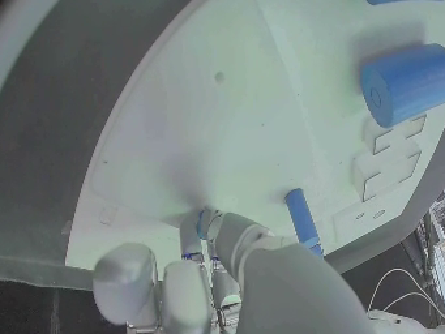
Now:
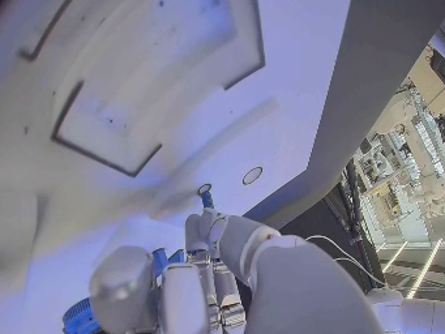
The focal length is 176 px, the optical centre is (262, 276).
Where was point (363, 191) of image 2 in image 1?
[436, 241]
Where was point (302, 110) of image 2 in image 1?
[407, 183]
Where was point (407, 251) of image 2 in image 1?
out of view
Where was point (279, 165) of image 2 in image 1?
[388, 210]
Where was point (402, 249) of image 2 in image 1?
out of view
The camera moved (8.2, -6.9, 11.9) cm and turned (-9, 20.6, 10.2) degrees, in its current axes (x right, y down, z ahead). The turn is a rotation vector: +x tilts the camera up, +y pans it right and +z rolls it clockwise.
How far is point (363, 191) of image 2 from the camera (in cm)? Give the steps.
In image 1: (436, 241)
Lens distortion: too large to triangulate
Depth ≈ 260.7 cm
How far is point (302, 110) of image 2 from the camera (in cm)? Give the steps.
In image 1: (407, 183)
Lens distortion: too large to triangulate
Depth ≈ 11.5 cm
